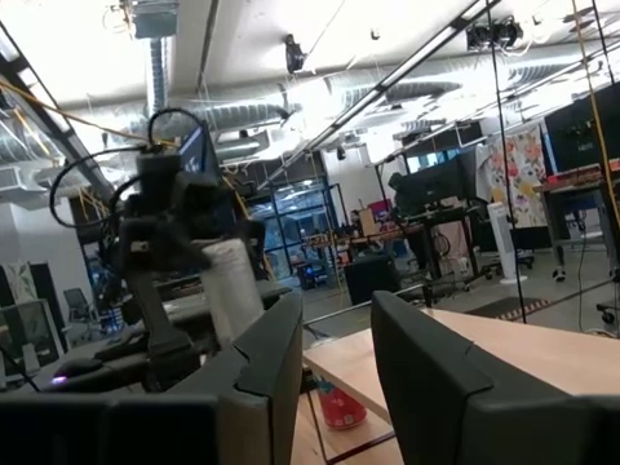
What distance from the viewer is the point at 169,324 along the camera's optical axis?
747 mm

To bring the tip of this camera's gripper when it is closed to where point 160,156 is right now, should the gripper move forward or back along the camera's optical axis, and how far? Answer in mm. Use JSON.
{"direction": "forward", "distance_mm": 437}

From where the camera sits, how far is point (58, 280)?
184.37 inches

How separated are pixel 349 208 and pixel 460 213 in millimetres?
1373

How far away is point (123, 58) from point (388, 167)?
333.2cm

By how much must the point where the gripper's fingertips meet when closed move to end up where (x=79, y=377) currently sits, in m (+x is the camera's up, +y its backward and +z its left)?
(-0.357, -0.955, 0.605)

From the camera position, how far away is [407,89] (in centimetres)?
524.3

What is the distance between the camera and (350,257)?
537.3cm

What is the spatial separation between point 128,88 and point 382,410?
4270 mm

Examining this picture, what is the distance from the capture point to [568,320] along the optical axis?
3022 millimetres

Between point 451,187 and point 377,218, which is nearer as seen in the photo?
point 451,187

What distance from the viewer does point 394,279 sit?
16.020ft

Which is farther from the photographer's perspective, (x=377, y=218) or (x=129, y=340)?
(x=377, y=218)

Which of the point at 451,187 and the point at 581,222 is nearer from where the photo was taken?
the point at 581,222

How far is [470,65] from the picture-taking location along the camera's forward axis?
522.2 cm

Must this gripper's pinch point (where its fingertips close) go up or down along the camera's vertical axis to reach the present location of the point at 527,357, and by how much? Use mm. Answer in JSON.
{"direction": "down", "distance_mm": 85}

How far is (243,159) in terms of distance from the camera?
5439mm

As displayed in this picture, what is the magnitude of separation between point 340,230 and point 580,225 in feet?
8.617

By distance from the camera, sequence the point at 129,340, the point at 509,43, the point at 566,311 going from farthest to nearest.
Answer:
1. the point at 509,43
2. the point at 566,311
3. the point at 129,340

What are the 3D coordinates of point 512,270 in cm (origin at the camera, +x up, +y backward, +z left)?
(-42.3, -465.8, -223.5)

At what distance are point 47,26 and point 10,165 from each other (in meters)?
2.037

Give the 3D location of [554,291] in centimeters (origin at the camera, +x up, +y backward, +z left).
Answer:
(-52.4, -374.6, -217.9)

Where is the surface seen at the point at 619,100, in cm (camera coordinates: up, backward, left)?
(73.9, -236.0, -172.9)

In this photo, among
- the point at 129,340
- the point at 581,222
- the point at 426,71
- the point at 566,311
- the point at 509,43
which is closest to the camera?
the point at 129,340

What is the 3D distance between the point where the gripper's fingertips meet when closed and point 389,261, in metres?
4.887

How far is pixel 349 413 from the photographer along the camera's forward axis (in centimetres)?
60.1

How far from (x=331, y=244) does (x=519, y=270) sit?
7.280 ft
